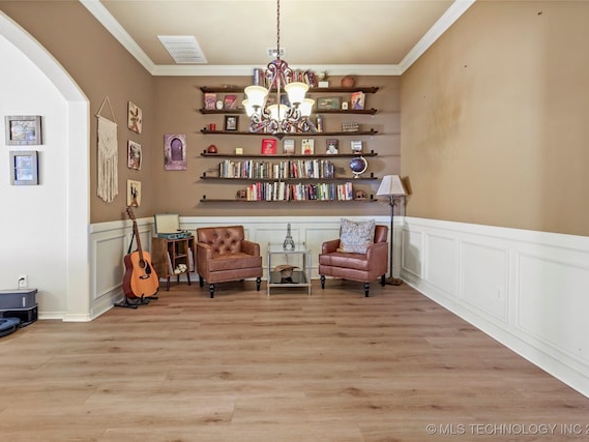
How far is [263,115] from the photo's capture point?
9.37ft

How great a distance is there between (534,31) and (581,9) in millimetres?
369

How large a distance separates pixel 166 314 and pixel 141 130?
2.49m

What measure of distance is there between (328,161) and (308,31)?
5.66 feet

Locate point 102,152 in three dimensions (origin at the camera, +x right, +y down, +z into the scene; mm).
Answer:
(-1987, -708, 3212)

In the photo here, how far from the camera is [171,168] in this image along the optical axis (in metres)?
4.65

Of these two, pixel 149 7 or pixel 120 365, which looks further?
pixel 149 7

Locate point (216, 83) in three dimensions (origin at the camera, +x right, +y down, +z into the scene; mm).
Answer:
(-1156, -2039, 4648)

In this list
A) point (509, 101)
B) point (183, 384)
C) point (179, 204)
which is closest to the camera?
point (183, 384)

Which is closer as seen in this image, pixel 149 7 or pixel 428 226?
pixel 149 7

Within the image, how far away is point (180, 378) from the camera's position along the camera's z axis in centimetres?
201

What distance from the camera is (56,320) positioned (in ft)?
9.74

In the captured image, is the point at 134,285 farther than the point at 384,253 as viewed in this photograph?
No

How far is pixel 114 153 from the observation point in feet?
11.4

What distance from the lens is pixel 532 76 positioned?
2.33m

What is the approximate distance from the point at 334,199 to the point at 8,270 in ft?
12.6

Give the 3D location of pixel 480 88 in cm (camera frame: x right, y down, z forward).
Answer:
(168, -120, 292)

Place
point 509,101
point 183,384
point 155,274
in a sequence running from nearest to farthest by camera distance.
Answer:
point 183,384
point 509,101
point 155,274

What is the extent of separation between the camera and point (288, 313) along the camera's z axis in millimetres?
3283

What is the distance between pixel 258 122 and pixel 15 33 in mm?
1900

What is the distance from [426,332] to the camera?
2797 millimetres

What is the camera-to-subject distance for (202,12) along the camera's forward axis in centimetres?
322

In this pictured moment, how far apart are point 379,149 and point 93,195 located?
378cm
